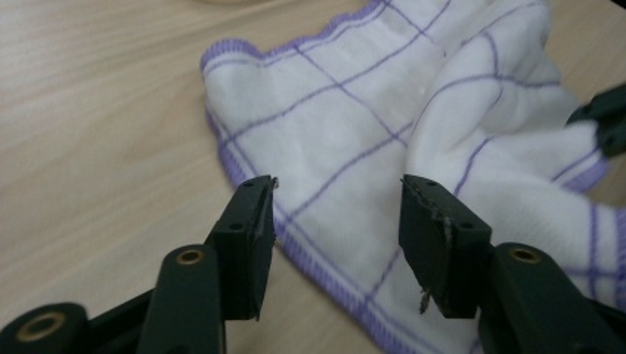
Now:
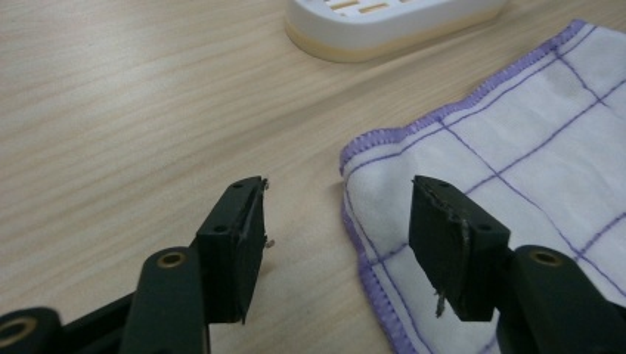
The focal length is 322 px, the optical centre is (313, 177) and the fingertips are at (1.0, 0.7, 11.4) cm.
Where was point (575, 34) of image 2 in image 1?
out of view
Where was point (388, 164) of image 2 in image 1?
[246, 69]
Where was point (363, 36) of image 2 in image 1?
out of view
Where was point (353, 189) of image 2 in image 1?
[209, 82]
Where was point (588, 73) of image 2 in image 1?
[411, 13]
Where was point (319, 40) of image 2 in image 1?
out of view
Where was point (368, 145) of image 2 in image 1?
[229, 50]
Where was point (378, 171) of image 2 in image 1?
[235, 71]
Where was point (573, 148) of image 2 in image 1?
[399, 67]
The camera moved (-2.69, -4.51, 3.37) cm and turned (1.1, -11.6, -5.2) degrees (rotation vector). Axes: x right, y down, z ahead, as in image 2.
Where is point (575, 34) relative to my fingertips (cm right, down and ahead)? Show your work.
In image 1: out of view, so can't triangulate
Depth by eye: about 19.1 cm
Right of the camera: about 15.7 cm
Down from the camera: about -8.6 cm
From the fingertips = (right, down, depth) - fingertips = (15.7, -8.6, 19.1) - (1.0, 0.7, 11.4) = (14.7, -9.3, 7.7) cm
Between the fingers? no
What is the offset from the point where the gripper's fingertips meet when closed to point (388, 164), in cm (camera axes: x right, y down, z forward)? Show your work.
In image 1: (246, 69)
Lens distortion: small
With the camera's turn undone = (246, 69) rotated by (-1.1, 11.6, 5.2) degrees = (322, 75)
Shift in y = 75 - 164 = -89 px
Pixels from centre = 75 - 177 = -102 px
Depth = (focal length * move down - pixels from centre * move ahead) / shift = (322 * (-4.51) - (-102) * 3.37) / (-89) = (-1452.22 - (-343.74)) / (-89) = -1108.48 / (-89) = 12.5 cm
Right of the camera = (x - centre x) * depth / focal length = (388 - 313) * 12.5 / 322 = 2.9 cm
Down from the camera = (y - centre y) * depth / focal length = (164 - 177) * 12.5 / 322 = -0.5 cm
From the fingertips = (right, down, depth) - fingertips = (2.9, -0.5, 12.5) - (1.0, 0.7, 11.4) = (1.9, -1.2, 1.1) cm
Between the fingers? maybe
